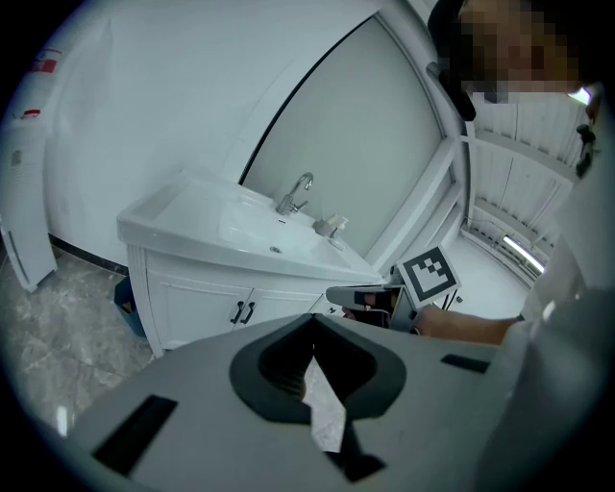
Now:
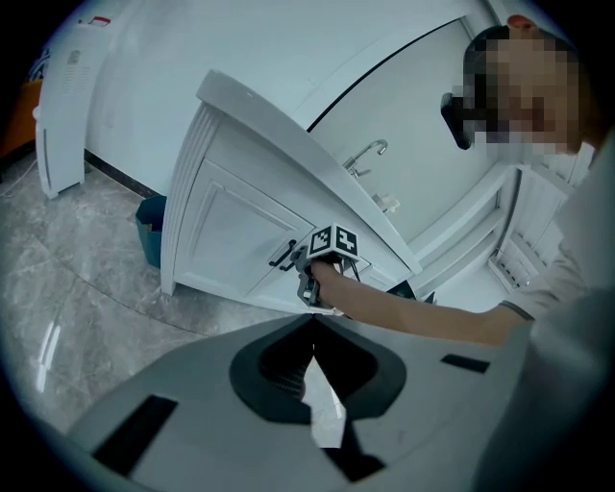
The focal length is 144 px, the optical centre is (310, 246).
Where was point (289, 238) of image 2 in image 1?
[237, 301]
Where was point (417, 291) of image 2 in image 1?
hidden
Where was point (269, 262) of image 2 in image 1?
[230, 320]
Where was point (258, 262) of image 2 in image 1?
[222, 322]
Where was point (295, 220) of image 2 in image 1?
[234, 289]
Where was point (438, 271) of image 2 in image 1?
hidden
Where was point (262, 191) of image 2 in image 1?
[198, 279]
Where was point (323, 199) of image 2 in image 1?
[248, 270]
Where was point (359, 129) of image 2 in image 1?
[292, 161]
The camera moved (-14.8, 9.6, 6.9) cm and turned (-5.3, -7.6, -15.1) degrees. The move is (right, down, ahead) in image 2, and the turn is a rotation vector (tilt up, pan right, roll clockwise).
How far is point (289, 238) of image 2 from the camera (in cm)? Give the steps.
Match in image 1: (237, 301)
Lens distortion: too large to triangulate
Depth by eye ≈ 38.1 cm
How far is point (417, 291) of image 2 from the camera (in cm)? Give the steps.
Match in image 1: hidden, so can't triangulate
Depth by eye ≈ 244.0 cm
